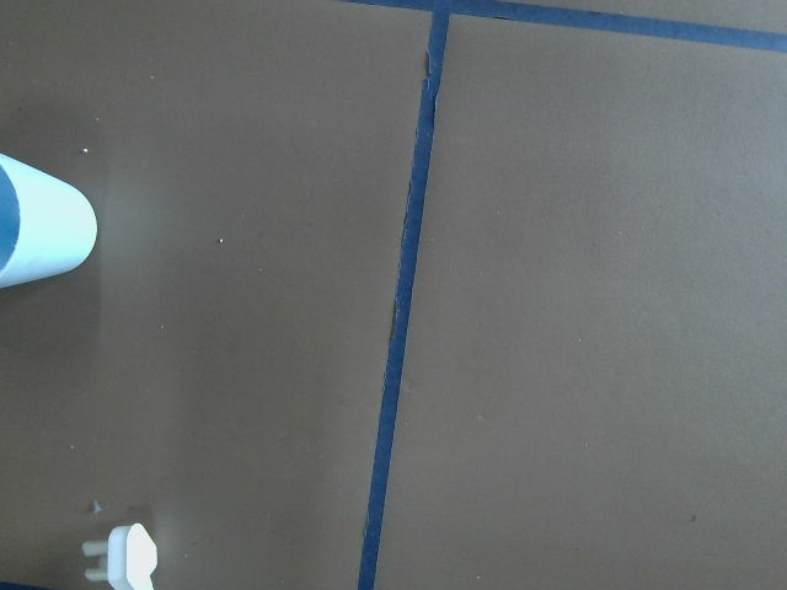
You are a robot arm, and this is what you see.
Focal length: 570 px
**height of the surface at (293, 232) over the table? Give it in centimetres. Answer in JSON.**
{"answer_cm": 0.0}

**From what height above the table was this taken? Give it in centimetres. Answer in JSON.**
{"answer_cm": 34.4}

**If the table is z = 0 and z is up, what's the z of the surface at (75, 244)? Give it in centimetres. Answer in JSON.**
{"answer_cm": 2.7}

